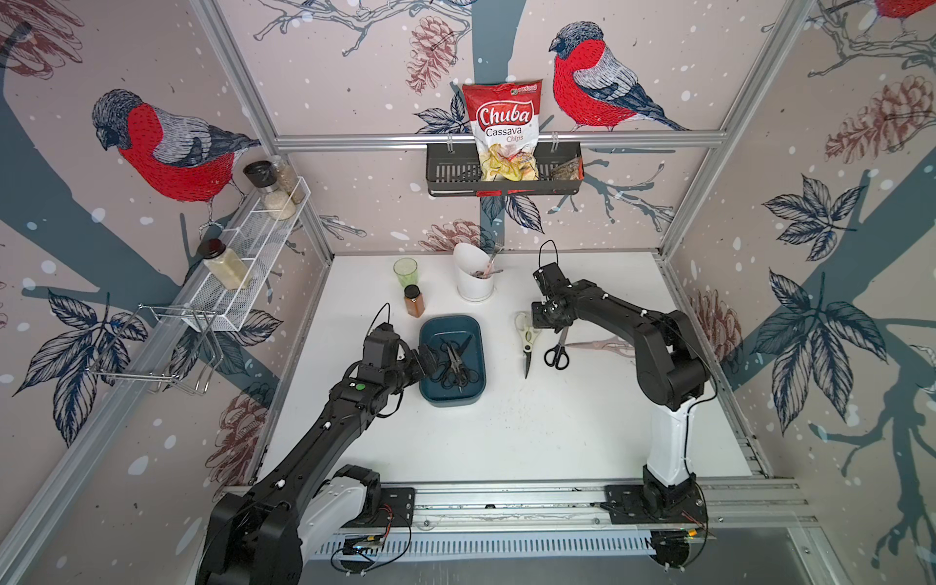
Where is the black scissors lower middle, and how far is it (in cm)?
(443, 373), 93.8 cm
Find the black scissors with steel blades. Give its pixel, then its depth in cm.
(558, 356), 96.9 cm
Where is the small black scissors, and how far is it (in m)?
(462, 375), 0.924 m
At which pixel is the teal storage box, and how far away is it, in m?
(459, 377), 0.923 m
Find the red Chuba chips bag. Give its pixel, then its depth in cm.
(507, 134), 84.1 cm
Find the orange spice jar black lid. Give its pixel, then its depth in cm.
(415, 304), 102.4 cm
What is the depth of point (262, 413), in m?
0.914
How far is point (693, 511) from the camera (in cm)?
73.1
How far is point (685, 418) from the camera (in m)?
0.574
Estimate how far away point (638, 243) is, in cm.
124.9
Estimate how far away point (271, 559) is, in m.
0.385
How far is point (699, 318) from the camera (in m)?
1.098
